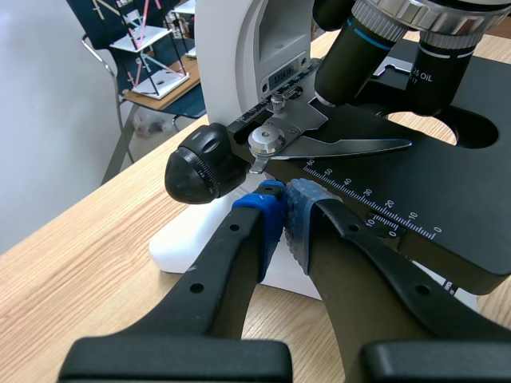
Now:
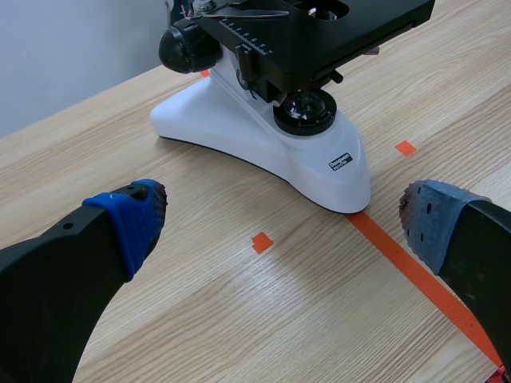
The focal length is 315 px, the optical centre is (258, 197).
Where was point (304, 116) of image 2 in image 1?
hidden
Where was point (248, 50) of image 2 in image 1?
[395, 229]
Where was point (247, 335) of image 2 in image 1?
out of view
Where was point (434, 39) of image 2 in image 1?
hidden
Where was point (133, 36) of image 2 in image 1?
[76, 108]
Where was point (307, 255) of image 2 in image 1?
out of view
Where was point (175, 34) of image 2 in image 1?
[187, 158]
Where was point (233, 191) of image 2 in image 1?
[289, 339]
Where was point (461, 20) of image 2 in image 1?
hidden
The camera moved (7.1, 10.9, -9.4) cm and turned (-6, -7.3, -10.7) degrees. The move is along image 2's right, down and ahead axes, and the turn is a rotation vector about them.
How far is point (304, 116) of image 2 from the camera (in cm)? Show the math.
Match in image 1: hidden, so can't triangulate
Depth by eye ≈ 30.9 cm
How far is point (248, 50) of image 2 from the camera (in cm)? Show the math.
Match in image 1: (395, 229)
Lens distortion: small
With the camera's turn undone = (395, 229) rotated by (6, 7.3, 10.7) degrees = (438, 227)
Disparity in x = 438 - 248 = 190 px
Pixels from centre = 438 - 258 = 180 px
Depth = (focal length * move right - pixels from centre * move ahead) / disparity = (315 * 7.1 - 180 * (-9.4)) / 190 = (2236.5 - (-1692)) / 190 = 3928.5 / 190 = 20.7 cm
